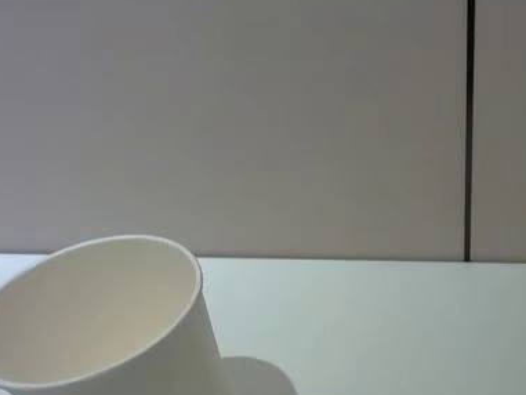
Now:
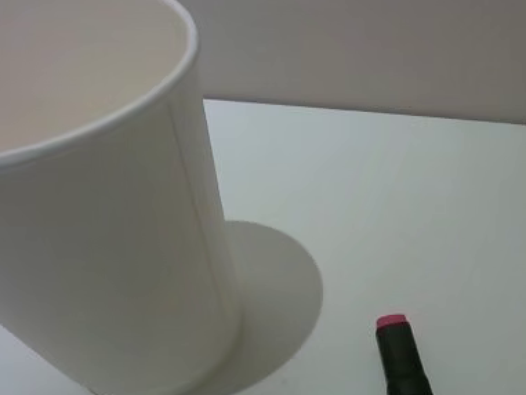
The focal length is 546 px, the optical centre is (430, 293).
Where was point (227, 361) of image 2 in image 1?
out of view
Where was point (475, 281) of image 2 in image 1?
[410, 392]
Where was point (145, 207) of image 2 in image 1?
[169, 378]
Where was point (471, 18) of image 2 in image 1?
[404, 194]
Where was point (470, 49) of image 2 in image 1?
[406, 213]
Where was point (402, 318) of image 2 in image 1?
out of view
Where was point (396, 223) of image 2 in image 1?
[354, 349]
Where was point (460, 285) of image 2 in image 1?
out of view
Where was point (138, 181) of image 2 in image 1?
[165, 365]
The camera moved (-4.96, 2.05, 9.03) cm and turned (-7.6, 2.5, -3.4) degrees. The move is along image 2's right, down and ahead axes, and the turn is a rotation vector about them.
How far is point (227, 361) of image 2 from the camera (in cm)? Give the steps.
Same point in image 1: out of view, so can't triangulate
Depth ≈ 21.8 cm
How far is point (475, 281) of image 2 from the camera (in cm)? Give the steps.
Same point in image 1: (410, 392)
Lens distortion: small
Corrected for the turn = (410, 392) rotated by (7.6, -2.5, 3.4) degrees = (383, 317)
Parallax in x = 383 - 475 = -92 px
Pixels from centre = 383 - 430 = -47 px
Depth = (focal length * move right - pixels from centre * move ahead) / parallax = (546 * (-4.96) - (-47) * 9.03) / (-92) = (-2708.16 - (-424.41)) / (-92) = -2283.75 / (-92) = 24.8 cm
